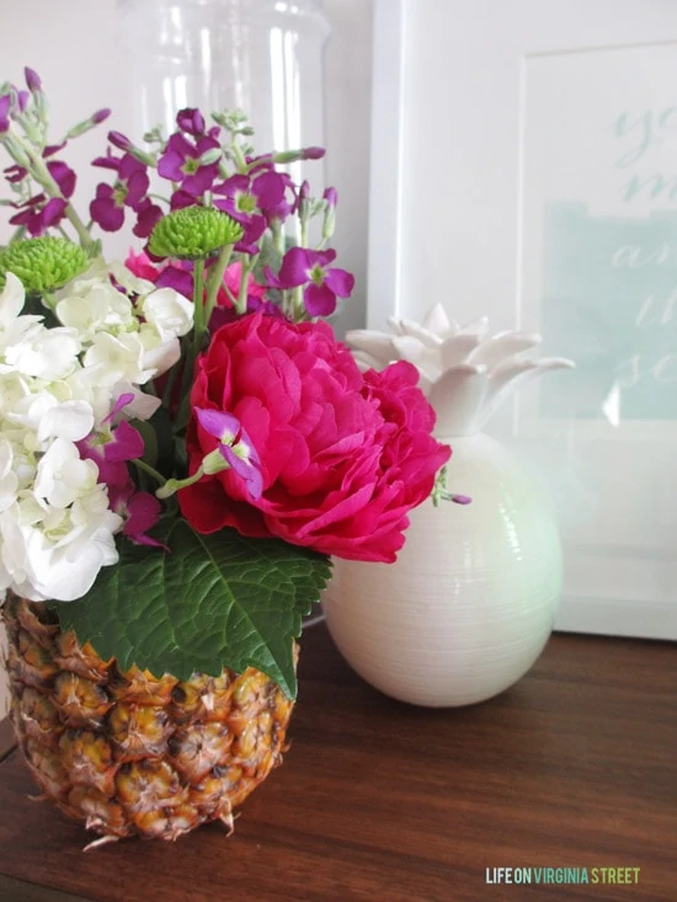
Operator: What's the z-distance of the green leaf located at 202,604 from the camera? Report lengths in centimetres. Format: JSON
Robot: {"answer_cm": 46.3}
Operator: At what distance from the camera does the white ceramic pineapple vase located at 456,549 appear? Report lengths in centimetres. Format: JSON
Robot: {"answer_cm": 60.6}
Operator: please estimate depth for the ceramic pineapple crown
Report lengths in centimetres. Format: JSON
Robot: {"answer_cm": 61.5}
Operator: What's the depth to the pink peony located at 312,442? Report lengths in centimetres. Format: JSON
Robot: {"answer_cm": 46.1}
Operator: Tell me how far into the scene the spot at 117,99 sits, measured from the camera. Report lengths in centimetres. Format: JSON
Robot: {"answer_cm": 83.6}
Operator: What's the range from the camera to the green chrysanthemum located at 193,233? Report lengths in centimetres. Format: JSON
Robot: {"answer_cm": 46.6}
